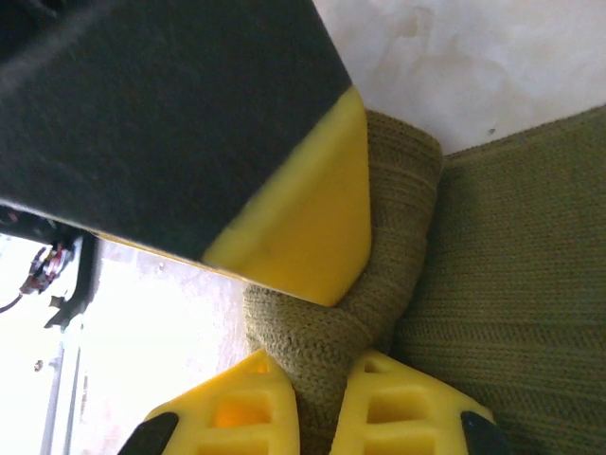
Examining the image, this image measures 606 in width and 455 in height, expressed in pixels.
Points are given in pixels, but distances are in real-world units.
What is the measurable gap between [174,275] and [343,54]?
137mm

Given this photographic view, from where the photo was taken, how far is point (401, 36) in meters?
0.140

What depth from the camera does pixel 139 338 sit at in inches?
7.99

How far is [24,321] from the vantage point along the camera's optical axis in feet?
1.239

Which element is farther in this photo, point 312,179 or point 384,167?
point 384,167

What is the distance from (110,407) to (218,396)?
6.80 inches

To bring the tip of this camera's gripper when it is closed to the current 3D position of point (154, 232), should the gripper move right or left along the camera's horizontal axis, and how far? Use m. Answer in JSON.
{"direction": "left", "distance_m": 0.020}

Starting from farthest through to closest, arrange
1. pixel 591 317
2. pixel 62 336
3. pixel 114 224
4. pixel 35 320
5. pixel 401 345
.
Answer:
pixel 35 320
pixel 62 336
pixel 401 345
pixel 591 317
pixel 114 224

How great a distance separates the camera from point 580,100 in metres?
0.091

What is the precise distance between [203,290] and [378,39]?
0.437ft

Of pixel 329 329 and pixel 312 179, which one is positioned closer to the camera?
pixel 312 179

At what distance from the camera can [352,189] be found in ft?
0.216

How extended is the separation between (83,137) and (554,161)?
0.099 metres

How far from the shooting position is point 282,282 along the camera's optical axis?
2.44 inches

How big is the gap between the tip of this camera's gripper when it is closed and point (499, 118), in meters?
0.087

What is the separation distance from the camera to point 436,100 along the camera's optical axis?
0.120m

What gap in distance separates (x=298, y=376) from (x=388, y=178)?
48 millimetres

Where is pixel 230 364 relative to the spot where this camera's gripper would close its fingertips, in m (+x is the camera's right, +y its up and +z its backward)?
(-0.029, -0.017, -0.053)

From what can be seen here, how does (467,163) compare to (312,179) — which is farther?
(467,163)

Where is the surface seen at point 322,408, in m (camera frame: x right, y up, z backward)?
(0.004, -0.032, -0.068)

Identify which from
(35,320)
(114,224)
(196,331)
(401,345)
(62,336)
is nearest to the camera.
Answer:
(114,224)

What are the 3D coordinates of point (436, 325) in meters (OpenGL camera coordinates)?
(0.034, -0.024, -0.095)

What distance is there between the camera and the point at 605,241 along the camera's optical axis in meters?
0.078

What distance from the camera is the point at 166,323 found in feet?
0.619

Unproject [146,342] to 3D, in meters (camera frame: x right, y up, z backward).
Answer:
(-0.083, -0.059, -0.197)

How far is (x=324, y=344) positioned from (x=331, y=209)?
0.031 m

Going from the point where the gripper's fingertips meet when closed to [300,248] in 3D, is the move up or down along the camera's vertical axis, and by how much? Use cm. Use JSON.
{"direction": "up", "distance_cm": 3.2}
